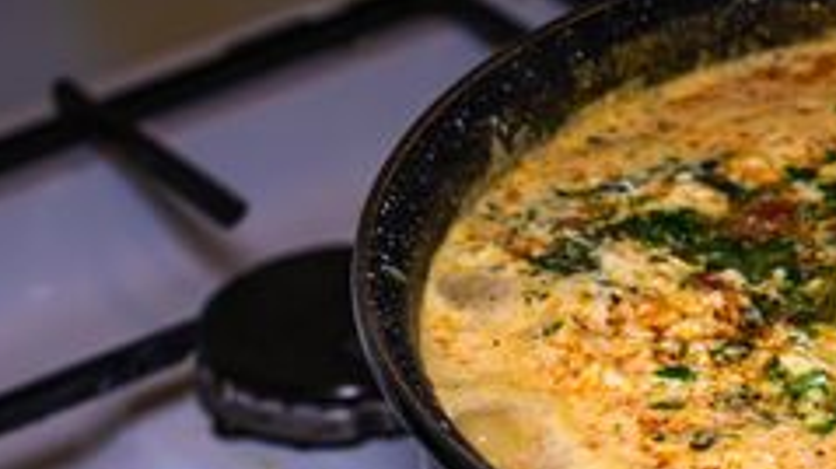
<question>what depth is the burner cap at
In mm, please. Just the number.</question>
<answer>981</answer>
<question>Camera distance of the metal grate bar at (148, 155), in mm? Just the number.</question>
<answer>1044</answer>
